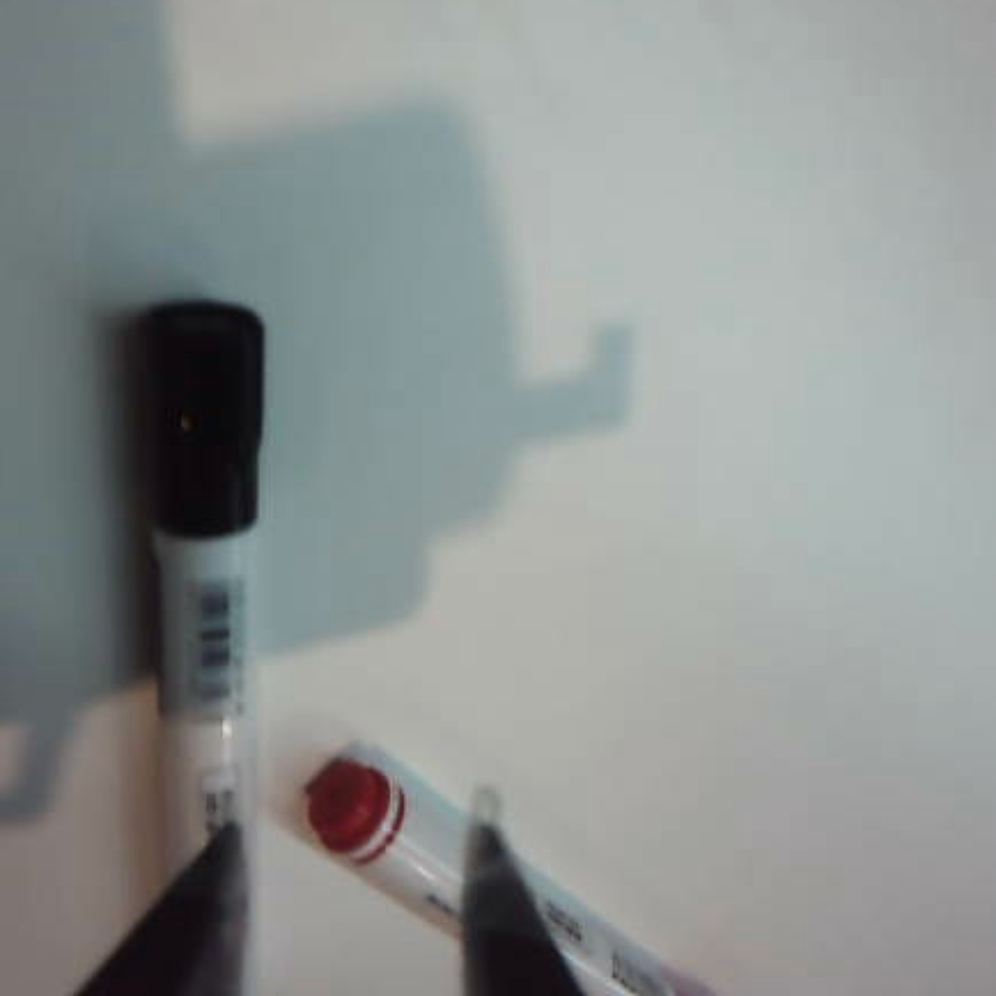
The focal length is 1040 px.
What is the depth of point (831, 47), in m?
0.176
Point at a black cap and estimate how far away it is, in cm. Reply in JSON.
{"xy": [203, 340], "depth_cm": 13.7}
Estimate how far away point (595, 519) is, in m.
0.191
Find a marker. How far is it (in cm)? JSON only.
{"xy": [377, 813], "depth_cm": 17.7}
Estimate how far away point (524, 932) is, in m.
0.082
